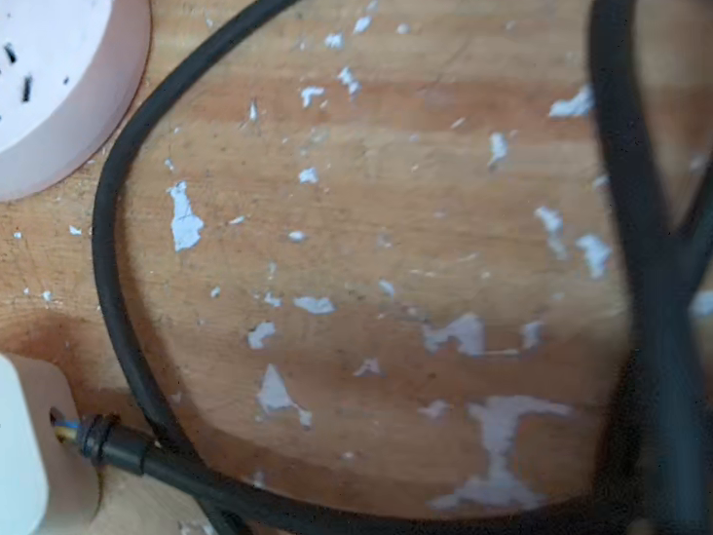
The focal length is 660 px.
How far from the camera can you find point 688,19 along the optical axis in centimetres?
19.1

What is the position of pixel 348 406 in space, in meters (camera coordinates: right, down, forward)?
(-0.004, 0.032, 0.173)

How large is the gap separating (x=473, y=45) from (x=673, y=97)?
4.5 cm

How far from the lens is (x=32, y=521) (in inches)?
5.53

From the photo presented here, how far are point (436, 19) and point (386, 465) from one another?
11.2 centimetres

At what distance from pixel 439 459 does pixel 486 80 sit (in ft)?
0.298

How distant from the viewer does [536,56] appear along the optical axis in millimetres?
192

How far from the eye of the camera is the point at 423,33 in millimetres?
197

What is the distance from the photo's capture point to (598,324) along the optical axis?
0.175m

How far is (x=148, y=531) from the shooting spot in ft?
0.547

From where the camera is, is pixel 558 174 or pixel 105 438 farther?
pixel 558 174

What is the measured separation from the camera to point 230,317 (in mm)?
180

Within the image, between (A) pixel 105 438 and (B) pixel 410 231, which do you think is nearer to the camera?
(A) pixel 105 438

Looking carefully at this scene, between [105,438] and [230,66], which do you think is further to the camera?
[230,66]

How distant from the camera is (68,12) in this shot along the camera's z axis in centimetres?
17.5

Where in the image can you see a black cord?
(219, 84)

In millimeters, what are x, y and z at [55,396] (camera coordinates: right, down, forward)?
(-80, 33, 164)

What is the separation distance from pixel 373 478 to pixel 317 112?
93mm
